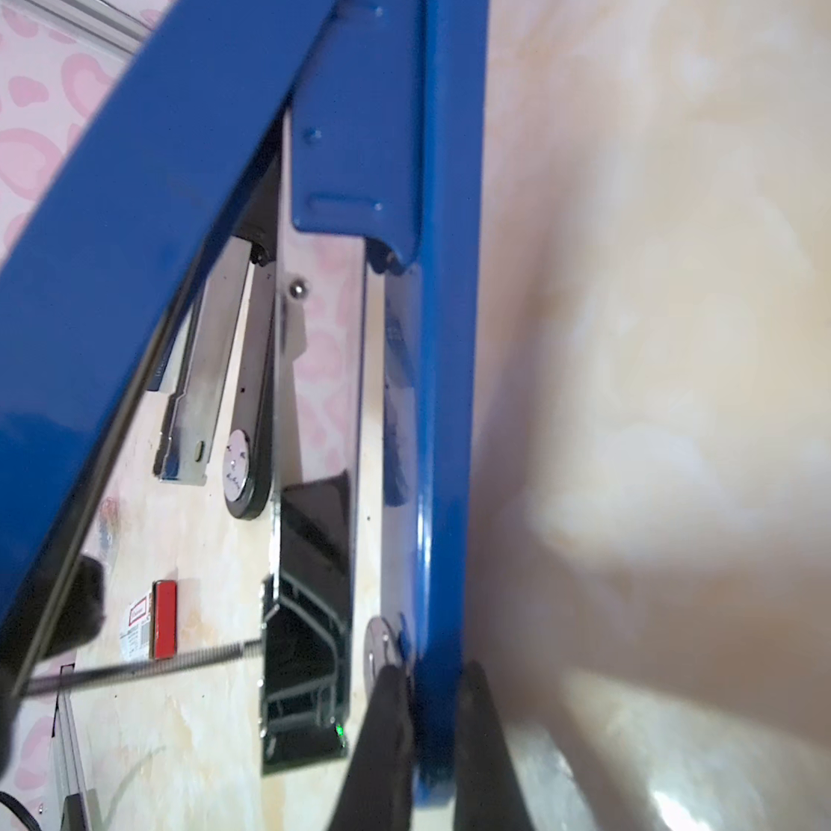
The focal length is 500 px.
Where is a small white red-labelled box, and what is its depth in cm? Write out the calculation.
Position in the image: (148, 628)
Endpoints: (148, 592), (148, 658)
Apparent size = 658 − 592 = 66 px
Physical size ≈ 3.5 cm
Depth = focal length × physical size / apparent size = 500 × 3.5 / 66 = 26.5 cm
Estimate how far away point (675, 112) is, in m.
0.089
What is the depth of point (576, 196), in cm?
10.4
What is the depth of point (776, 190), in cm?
7.6
